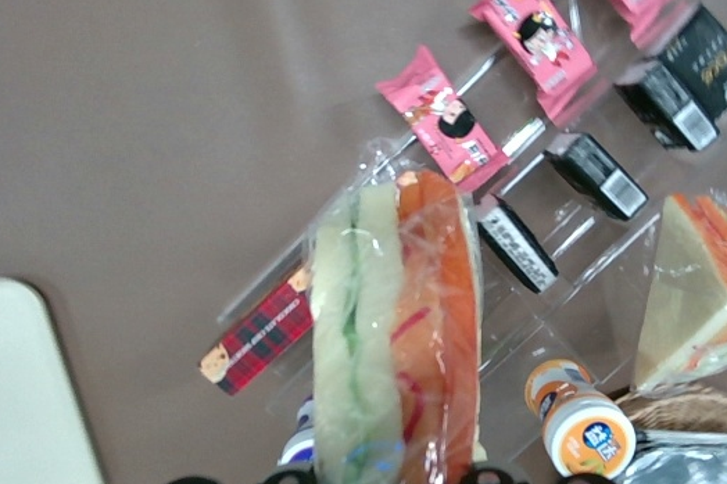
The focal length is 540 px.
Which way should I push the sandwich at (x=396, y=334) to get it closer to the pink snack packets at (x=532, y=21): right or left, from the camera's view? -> right
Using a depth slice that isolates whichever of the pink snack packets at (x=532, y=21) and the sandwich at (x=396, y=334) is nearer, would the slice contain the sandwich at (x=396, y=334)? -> yes
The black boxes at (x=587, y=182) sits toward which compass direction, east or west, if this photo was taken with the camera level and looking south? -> west
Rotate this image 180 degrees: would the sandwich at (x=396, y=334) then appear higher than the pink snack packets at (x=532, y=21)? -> yes
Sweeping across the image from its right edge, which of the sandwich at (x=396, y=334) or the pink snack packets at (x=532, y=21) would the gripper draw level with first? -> the pink snack packets
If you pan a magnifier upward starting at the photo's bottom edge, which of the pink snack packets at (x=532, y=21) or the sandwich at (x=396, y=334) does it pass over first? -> the sandwich
